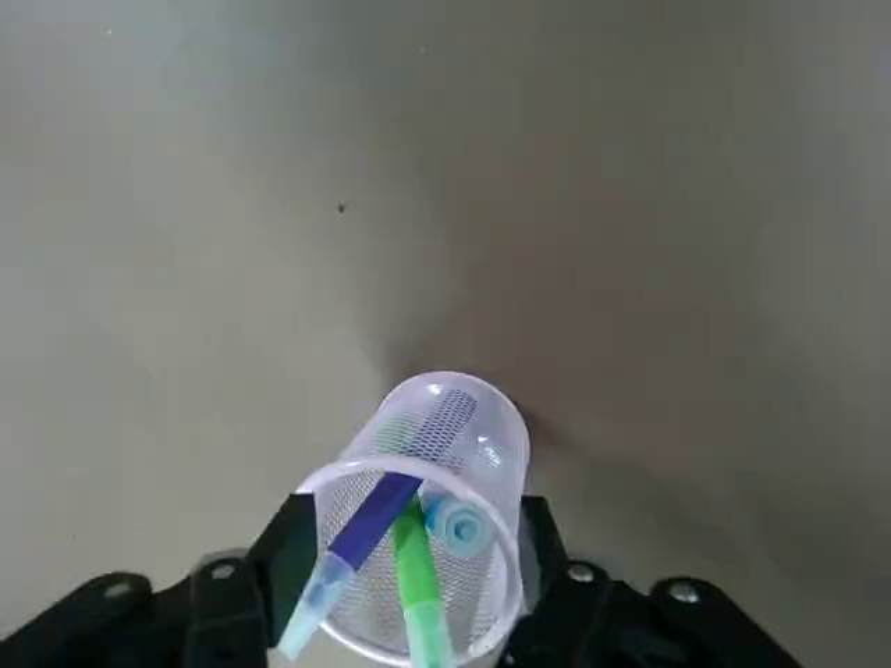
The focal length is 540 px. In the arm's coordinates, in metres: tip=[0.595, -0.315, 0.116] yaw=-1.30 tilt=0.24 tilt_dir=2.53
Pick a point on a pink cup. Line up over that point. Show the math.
Pink cup: pixel (490, 434)
Spot straight below the gripper: (444, 460)
Error right in the picture ≈ 0.012 m
Error up in the picture ≈ -0.006 m (as if seen from straight overhead; perspective puts the point's pixel above the landing spot)
Picture right, in the arm's axes = (cos(yaw), sin(yaw)) = (cos(-1.30), sin(-1.30)) = (0.267, -0.964)
Picture up, in the arm's axes = (-sin(yaw), cos(yaw)) = (0.964, 0.267)
Move = error right * picture right + error up * picture up = 0.012 * (0.267, -0.964) + (-0.006) * (0.964, 0.267) = (-0.003, -0.013) m
Goal = tip + move = (0.595, -0.315) + (-0.003, -0.013) = (0.592, -0.328) m
Distance to move = sqrt((-0.003)^2 + (-0.013)^2) = 0.013 m
Already lined up (within 0.02 m)? 0.013 < 0.02, so yes
